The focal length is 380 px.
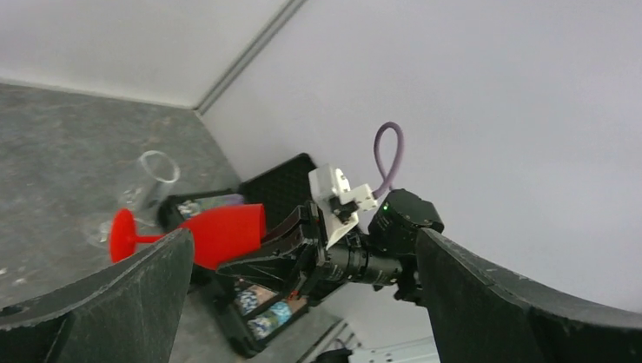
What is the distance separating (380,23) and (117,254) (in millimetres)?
752

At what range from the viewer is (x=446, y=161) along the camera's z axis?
0.851 metres

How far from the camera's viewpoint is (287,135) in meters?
1.009

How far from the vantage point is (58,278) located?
1.676 ft

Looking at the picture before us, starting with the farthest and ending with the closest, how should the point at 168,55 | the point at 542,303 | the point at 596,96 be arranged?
the point at 168,55, the point at 596,96, the point at 542,303

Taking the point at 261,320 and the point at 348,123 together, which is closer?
the point at 261,320

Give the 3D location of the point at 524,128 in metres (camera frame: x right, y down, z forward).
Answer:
(0.418, -0.108, 0.782)

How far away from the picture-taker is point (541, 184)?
0.777 m

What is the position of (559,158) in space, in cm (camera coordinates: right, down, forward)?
(47.7, -4.6, 76.0)

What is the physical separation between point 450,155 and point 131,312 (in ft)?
2.721

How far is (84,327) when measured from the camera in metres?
0.072

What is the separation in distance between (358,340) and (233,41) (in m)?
0.838

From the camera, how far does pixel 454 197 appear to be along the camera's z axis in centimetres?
84.9

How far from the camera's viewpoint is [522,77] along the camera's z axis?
77.6cm

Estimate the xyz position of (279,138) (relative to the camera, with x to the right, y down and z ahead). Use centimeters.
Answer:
(-11.4, -11.7, 102.2)

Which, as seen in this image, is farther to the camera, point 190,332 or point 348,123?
point 348,123

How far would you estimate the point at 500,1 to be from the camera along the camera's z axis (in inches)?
30.79

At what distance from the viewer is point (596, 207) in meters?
0.741

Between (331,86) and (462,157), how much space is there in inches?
14.18

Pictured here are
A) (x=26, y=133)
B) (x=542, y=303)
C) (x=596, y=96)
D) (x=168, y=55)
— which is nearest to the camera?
(x=542, y=303)

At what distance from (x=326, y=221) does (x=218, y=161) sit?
67.8 cm

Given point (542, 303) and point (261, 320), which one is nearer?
point (542, 303)

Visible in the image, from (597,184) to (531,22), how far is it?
0.347m
